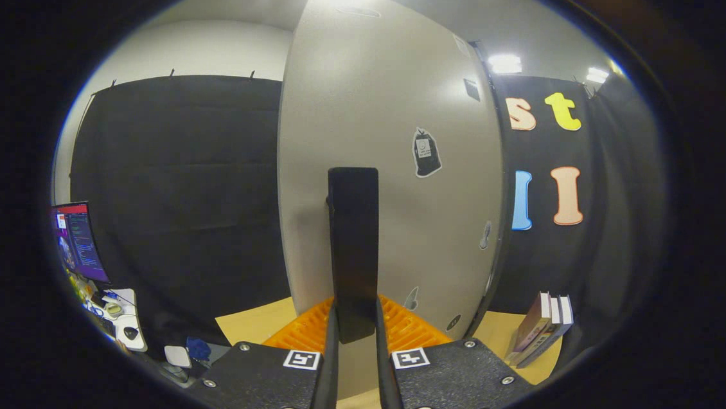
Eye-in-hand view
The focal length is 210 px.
Estimate, in the real 3D scene, the distance from the black upright bar at (353, 237) to the spot at pixel (513, 90). Tell me briefly.
The distance is about 1276 mm.
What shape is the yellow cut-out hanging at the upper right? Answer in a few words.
A lowercase letter t.
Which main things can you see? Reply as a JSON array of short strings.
["black upright bar", "grey panel with stickers", "black curtains", "cut-out letters", "books", "monitor", "orange gripper fingers", "ceiling lights"]
Less than 300 mm between the lens and the black upright bar at (353, 237)?
Yes
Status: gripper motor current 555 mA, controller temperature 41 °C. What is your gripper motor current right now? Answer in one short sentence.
My gripper motor current is 555 mA.
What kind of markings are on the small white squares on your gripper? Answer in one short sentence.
They have black-and-white blocky marker patterns, like fiducial tags.
Straight-line distance, the spot at pixel (238, 185) to the spot at pixel (231, 101)? Tell me briefly.
Roughly 586 mm in a straight line.
What is the distance between the camera and the spot at pixel (321, 341)? Tell me briefly.
That's 81 mm.
